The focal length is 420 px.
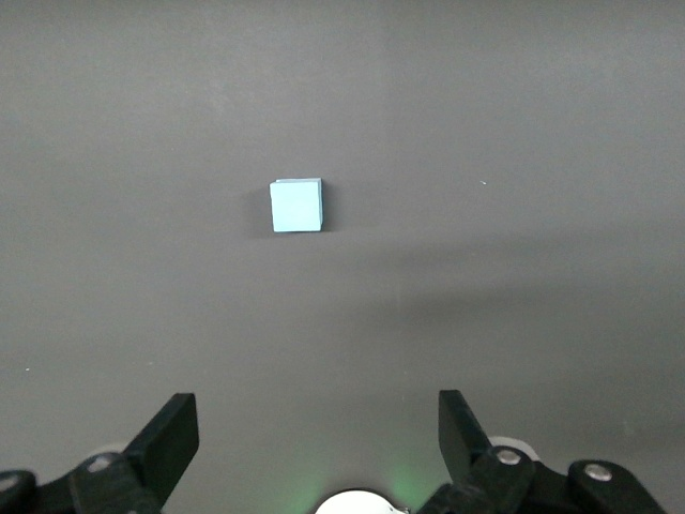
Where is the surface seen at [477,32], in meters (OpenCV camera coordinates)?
(0.163, -0.283, 0.509)

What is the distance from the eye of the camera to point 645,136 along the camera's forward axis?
0.54m

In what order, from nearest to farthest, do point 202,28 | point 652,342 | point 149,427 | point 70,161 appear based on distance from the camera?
point 149,427
point 202,28
point 70,161
point 652,342

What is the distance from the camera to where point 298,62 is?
0.52 metres

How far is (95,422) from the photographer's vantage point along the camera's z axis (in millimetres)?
641

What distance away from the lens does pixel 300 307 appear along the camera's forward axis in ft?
1.96

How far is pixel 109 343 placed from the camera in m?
0.61

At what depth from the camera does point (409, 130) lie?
538 mm

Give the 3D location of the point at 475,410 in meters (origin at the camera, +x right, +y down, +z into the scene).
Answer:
(0.202, 0.232, 0.643)

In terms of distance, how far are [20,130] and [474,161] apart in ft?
1.94

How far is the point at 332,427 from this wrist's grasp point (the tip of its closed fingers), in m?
0.52

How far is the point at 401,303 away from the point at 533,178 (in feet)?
0.81

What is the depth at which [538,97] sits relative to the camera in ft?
1.74

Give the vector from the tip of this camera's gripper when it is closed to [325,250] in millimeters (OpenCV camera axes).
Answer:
(-17, -78, 413)

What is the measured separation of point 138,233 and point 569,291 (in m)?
0.61

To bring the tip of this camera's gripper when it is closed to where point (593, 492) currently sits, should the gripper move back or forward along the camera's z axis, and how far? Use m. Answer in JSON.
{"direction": "back", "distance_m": 0.074}

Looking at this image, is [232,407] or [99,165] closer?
[99,165]

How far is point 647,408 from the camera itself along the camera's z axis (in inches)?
25.46

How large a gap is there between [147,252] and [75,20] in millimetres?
294

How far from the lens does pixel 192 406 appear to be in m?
0.15

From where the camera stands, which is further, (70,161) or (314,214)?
(70,161)

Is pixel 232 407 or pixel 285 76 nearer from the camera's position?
pixel 285 76

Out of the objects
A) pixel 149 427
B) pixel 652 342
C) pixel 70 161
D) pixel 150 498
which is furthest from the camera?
pixel 652 342

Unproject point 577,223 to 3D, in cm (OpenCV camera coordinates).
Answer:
(32.1, -5.3, 57.1)

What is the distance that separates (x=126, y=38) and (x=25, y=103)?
0.517ft

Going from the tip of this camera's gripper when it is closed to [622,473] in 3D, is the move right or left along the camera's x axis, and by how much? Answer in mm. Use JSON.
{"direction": "right", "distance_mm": 74}

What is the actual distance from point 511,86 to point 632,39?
156 mm
